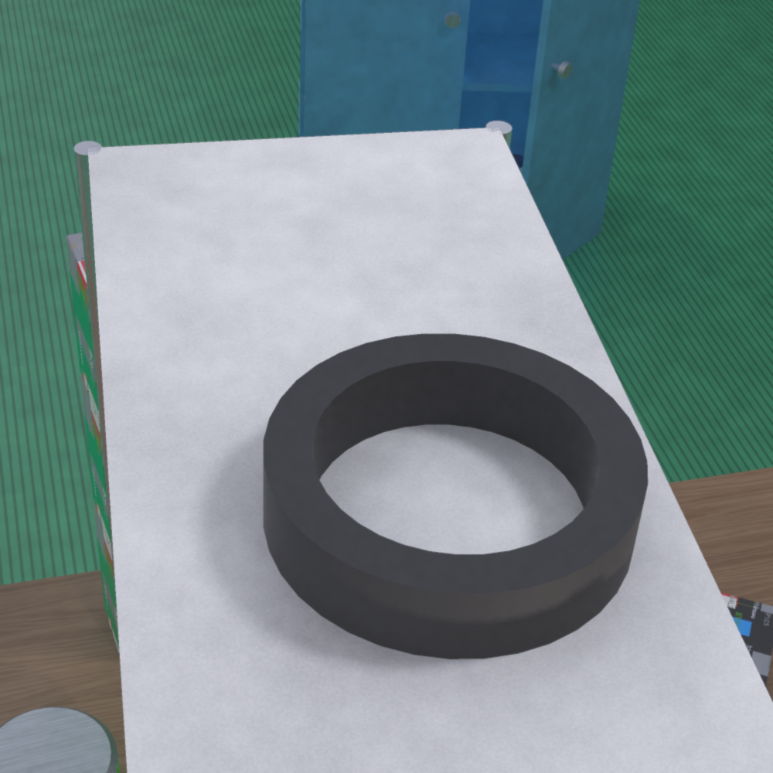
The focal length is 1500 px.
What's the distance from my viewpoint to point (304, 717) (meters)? 0.355 metres
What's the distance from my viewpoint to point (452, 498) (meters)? 0.416 metres
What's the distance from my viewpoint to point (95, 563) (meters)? 2.070 metres
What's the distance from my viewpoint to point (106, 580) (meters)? 0.998 metres
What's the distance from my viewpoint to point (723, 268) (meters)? 2.706 metres
